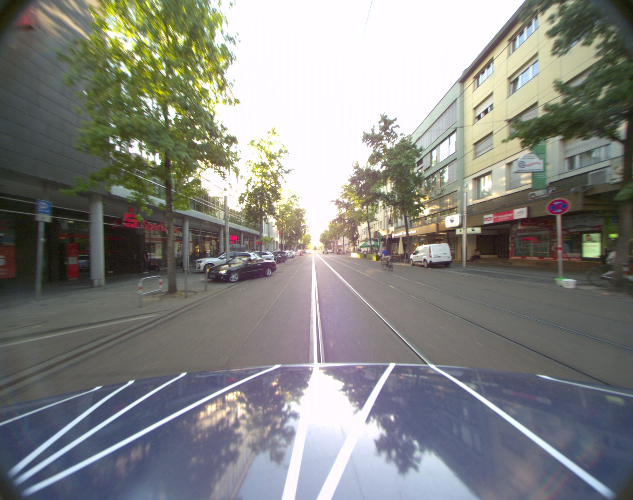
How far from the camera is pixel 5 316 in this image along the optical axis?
5891 millimetres

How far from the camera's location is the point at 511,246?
51.5 ft

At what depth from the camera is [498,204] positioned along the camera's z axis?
1684cm

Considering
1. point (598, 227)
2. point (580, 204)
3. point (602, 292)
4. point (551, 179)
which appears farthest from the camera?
point (551, 179)

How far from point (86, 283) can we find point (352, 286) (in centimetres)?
1362

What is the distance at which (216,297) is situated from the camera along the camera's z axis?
8.49 m

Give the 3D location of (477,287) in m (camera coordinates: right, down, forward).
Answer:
(6.52, 1.43, 9.09)

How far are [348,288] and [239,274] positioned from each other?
6.09 meters

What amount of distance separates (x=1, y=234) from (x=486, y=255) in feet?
97.9

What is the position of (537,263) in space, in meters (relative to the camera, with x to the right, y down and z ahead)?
(13.78, 0.66, 13.97)

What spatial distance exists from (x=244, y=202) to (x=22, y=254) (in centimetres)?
1426

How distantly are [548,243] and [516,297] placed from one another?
9.50 meters

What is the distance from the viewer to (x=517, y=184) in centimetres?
1556

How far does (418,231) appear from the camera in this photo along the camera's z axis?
79.2 feet

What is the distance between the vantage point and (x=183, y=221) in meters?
16.1

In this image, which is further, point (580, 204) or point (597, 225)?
point (597, 225)

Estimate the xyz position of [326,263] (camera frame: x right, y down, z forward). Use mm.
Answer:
(1071, 1266, 26545)

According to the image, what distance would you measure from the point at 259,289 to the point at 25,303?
7440mm

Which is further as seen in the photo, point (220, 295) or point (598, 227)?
point (598, 227)

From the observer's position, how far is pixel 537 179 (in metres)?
13.1

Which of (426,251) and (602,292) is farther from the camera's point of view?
(426,251)

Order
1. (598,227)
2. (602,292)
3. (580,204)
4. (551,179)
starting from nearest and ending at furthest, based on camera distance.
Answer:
(602,292) < (580,204) < (598,227) < (551,179)

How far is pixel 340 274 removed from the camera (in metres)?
14.9
